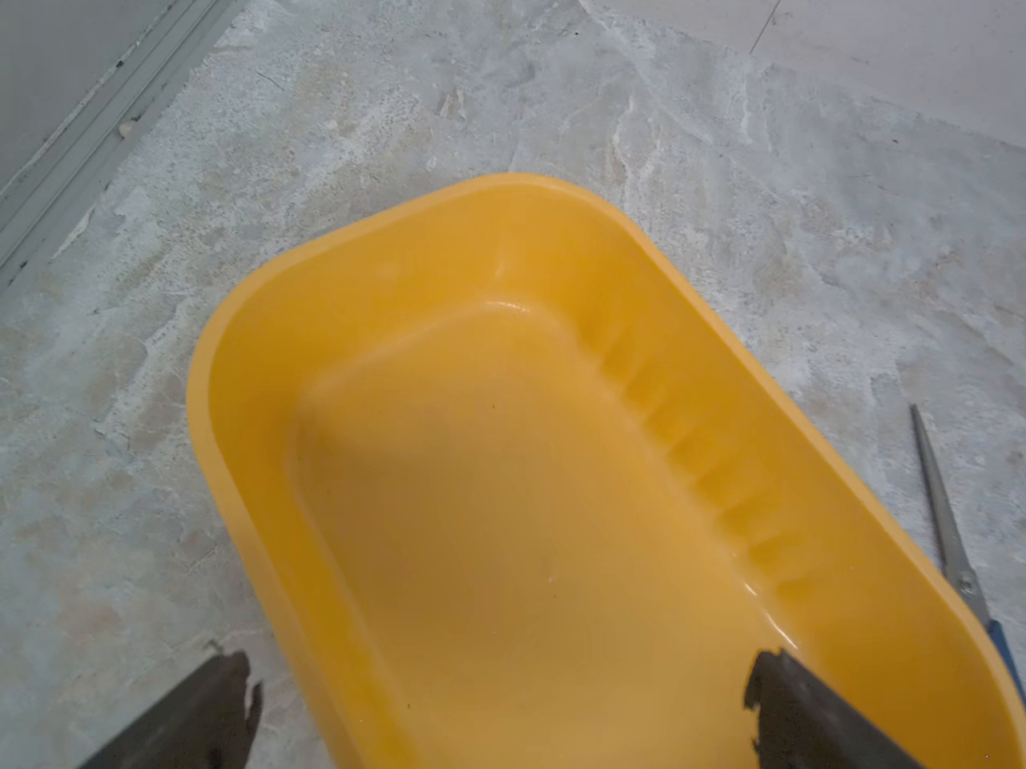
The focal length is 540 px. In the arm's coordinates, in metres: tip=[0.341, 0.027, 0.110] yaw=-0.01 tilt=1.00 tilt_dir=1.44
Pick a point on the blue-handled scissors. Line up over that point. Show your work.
Blue-handled scissors: at (955, 560)
Going straight down, the gripper lands at: (451, 683)
Error right in the picture ~ 0.211 m
Error up in the picture ~ 0.042 m
Picture right, in the arm's axes = (cos(yaw), sin(yaw)) = (cos(-0.01), sin(-0.01)) = (1.000, -0.010)
Picture up, in the arm's axes = (-sin(yaw), cos(yaw)) = (0.010, 1.000)
Move = error right * picture right + error up * picture up = 0.211 * (1.000, -0.010) + 0.042 * (0.010, 1.000) = (0.211, 0.040) m
Goal = tip + move = (0.341, 0.027) + (0.211, 0.040) = (0.552, 0.067) m
Length of the move = sqrt(0.211**2 + 0.040**2) = 0.215 m
Lined up before moving (within 0.02 m)? 0.215 >= 0.02, so no
